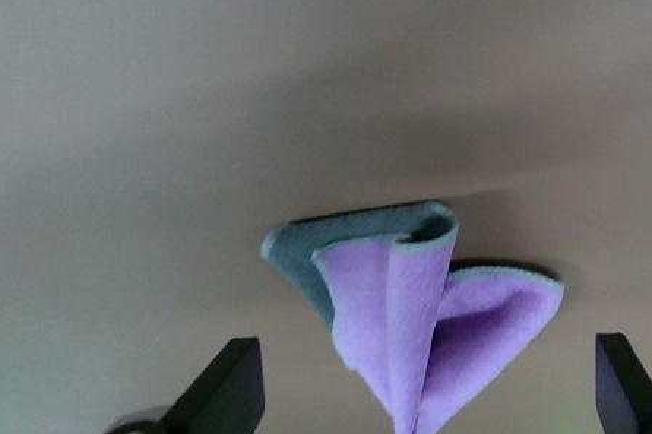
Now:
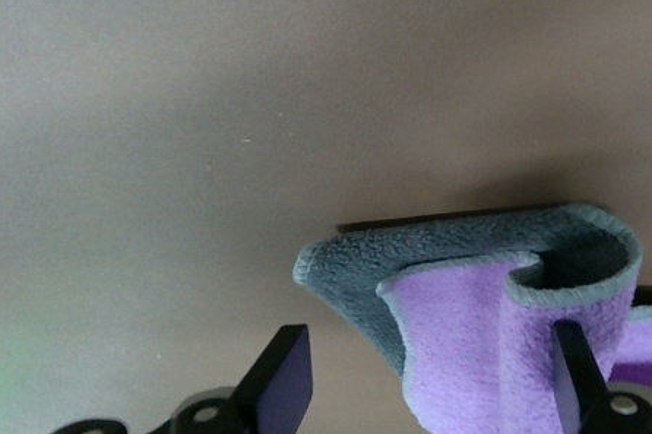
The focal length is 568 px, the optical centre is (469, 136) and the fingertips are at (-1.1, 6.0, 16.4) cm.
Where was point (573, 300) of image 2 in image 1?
[419, 251]
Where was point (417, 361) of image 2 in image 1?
[341, 314]
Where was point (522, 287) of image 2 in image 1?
[396, 243]
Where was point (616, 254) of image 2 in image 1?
[445, 226]
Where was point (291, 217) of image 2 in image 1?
[258, 216]
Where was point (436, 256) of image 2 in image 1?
[349, 235]
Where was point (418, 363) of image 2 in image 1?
[342, 315]
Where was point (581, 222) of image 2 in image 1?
[429, 211]
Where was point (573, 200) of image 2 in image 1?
[428, 199]
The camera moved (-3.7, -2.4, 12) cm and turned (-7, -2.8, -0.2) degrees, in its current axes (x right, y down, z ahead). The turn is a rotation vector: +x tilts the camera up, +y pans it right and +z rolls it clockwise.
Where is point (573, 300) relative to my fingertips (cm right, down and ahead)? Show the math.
In image 1: (419, 251)
Lens distortion: small
Corrected for the turn = (419, 251) rotated by (7, 2.8, 0.2) degrees = (447, 180)
Disparity in x = 447 - 573 = -126 px
Pixels from centre = 447 - 469 = -22 px
Depth = (focal length * move right - pixels from centre * move ahead) / disparity = (568 * (-3.7) - (-22) * 12) / (-126) = (-2101.6 - (-264)) / (-126) = -1837.6 / (-126) = 14.6 cm
Right of the camera = (x - centre x) * depth / focal length = (573 - 469) * 14.6 / 568 = 2.7 cm
Down from the camera = (y - centre y) * depth / focal length = (300 - 136) * 14.6 / 568 = 4.2 cm
Offset = (right, down, depth) - fingertips = (2.7, 4.2, 14.6) - (-1.1, 6.0, 16.4) = (3.8, -1.8, -1.8) cm
Between the fingers? no
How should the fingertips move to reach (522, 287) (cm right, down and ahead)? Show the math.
In image 1: (396, 243)
Lens distortion: small
Corrected for the turn = (396, 243) rotated by (7, 2.8, 0.2) degrees = (425, 172)
Disparity in y = 172 - 287 = -115 px
Pixels from centre = 172 - 136 = 36 px
Depth = (focal length * move down - pixels from centre * move ahead) / disparity = (568 * (-2.4) - 36 * 12) / (-115) = (-1363.2 - 432) / (-115) = -1795.2 / (-115) = 15.6 cm
Right of the camera = (x - centre x) * depth / focal length = (522 - 469) * 15.6 / 568 = 1.5 cm
Down from the camera = (y - centre y) * depth / focal length = (287 - 136) * 15.6 / 568 = 4.1 cm
Offset = (right, down, depth) - fingertips = (1.5, 4.1, 15.6) - (-1.1, 6.0, 16.4) = (2.6, -1.9, -0.8) cm
Between the fingers? no
